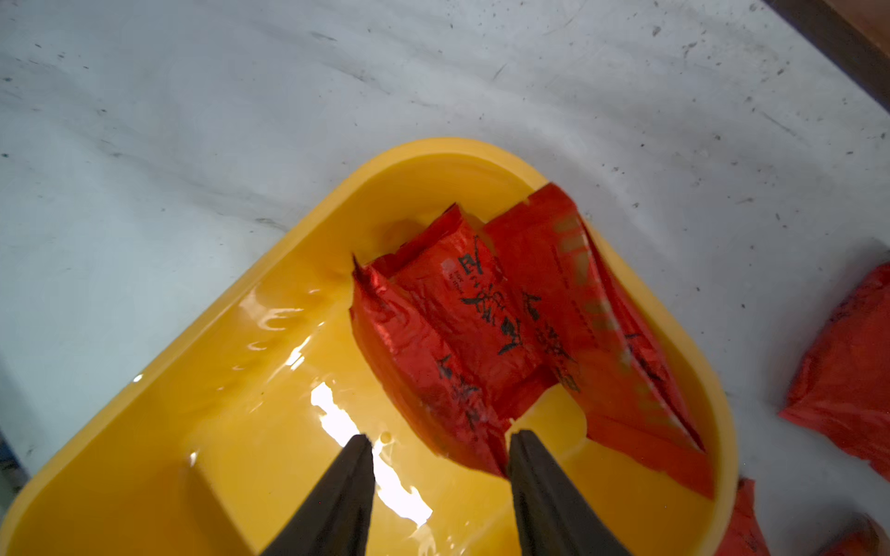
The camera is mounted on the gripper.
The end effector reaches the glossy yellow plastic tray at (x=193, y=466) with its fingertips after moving 13 cm to the left, 7 cm down and 4 cm forward.
